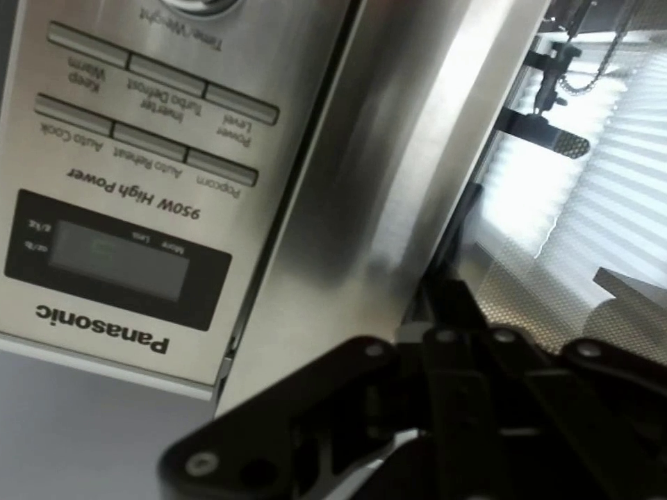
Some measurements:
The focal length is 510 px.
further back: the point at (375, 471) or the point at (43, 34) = point at (43, 34)
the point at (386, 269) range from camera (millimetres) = 157
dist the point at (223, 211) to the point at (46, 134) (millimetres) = 55
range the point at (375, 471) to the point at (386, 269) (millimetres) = 79
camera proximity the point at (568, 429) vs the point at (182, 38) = point at (568, 429)
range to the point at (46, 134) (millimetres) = 152
